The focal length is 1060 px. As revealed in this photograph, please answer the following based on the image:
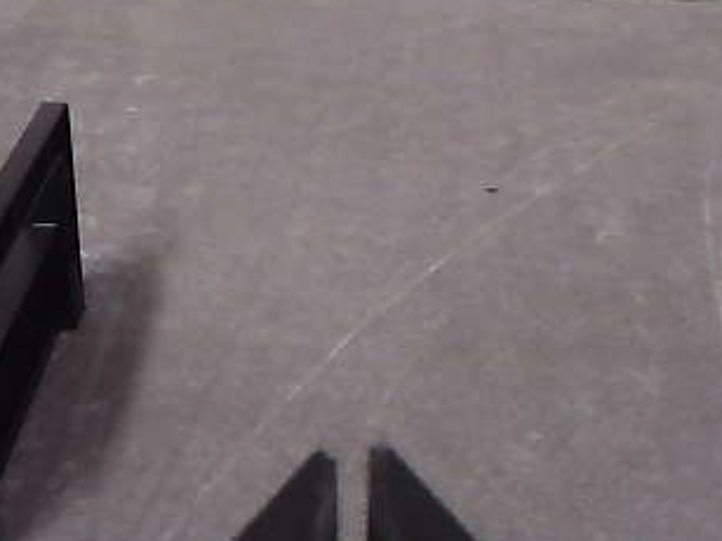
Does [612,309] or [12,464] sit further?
[612,309]

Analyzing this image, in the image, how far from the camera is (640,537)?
295 millimetres

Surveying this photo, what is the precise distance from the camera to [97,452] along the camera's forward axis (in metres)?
0.307

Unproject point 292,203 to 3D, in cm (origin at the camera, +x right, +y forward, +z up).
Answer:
(-2.8, 43.6, 2.8)

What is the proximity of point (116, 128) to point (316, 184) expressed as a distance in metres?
0.102

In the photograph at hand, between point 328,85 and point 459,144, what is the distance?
8.7 centimetres

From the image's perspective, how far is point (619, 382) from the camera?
352 millimetres

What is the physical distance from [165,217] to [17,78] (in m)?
0.154

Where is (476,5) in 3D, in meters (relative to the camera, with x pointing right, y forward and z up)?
(0.073, 0.665, 0.168)

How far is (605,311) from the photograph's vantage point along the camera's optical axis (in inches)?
15.17

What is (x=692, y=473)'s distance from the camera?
31.7 centimetres

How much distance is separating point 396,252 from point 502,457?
0.115 m

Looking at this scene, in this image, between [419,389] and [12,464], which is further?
[419,389]

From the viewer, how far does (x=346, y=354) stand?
0.354 m

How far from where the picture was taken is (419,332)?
0.368m

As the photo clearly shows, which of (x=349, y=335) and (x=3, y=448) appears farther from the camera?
(x=349, y=335)

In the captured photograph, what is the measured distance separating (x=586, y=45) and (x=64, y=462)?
423mm

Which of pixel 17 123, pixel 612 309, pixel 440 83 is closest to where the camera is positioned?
pixel 612 309

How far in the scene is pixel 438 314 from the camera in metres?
0.377

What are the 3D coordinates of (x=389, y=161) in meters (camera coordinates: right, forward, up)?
(0.013, 0.474, 0.049)

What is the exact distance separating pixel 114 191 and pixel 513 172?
17.5 centimetres

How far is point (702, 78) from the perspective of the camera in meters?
0.585

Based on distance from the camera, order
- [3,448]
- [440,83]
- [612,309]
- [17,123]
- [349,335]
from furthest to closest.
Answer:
[440,83] → [17,123] → [612,309] → [349,335] → [3,448]
